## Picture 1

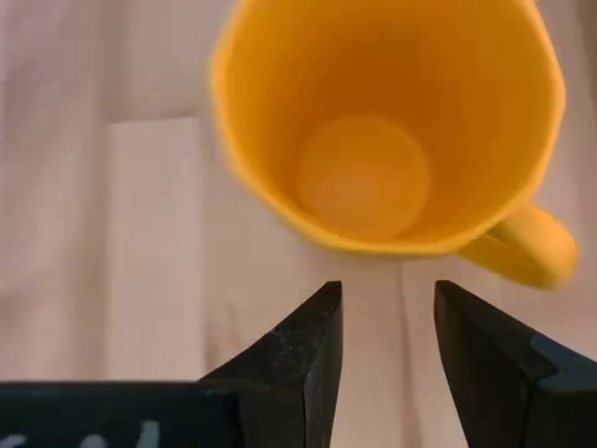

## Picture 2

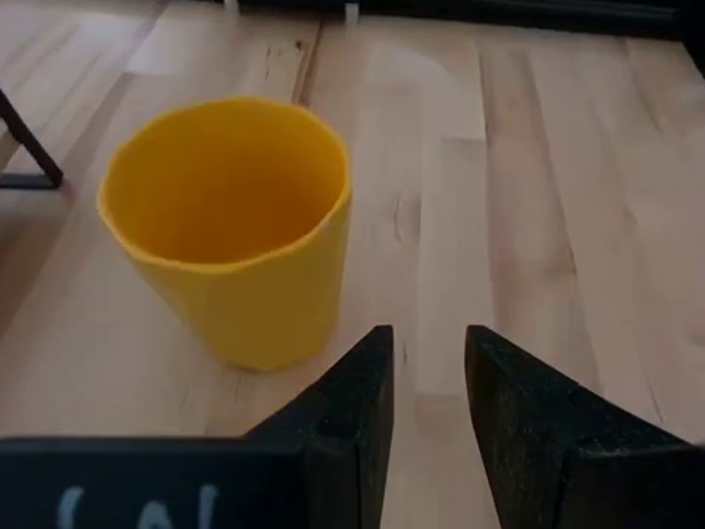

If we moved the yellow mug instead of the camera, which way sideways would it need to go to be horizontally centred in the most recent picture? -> Right.
